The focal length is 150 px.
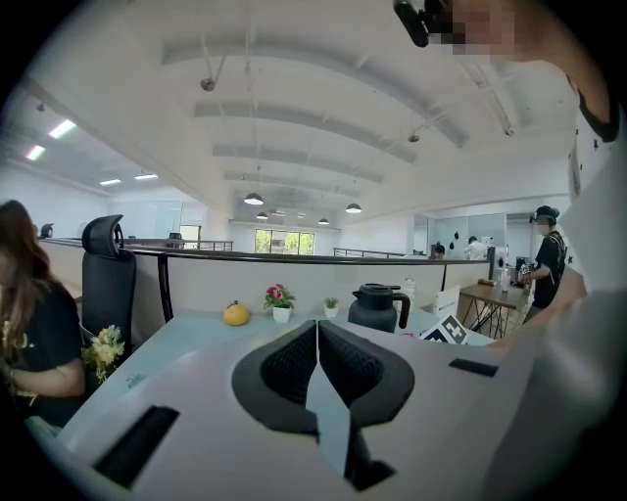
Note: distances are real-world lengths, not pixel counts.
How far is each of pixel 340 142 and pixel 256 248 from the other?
175.69 inches

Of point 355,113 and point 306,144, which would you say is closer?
point 355,113

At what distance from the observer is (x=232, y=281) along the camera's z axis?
565mm

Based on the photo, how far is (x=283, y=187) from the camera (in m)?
5.537

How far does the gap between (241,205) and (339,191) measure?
3937 mm

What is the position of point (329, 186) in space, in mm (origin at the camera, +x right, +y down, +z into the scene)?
(587, -2382, 5380)

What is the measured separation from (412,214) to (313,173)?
3.419 meters

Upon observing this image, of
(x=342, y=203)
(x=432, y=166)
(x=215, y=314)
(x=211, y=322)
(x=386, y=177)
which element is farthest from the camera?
(x=342, y=203)

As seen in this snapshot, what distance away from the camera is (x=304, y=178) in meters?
4.961

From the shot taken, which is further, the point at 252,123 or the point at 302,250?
the point at 302,250

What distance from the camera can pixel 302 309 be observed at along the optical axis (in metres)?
0.650

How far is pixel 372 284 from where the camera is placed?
408 millimetres

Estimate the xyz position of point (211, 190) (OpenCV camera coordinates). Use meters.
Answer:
(-3.177, -1.802, 3.850)

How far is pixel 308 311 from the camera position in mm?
657

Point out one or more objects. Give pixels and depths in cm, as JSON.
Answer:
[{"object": "kettle", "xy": [380, 308], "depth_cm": 34.7}]

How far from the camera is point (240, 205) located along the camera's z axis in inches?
217.17

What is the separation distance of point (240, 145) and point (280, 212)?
110.93 inches

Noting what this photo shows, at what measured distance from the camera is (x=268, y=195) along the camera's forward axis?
5.730 meters
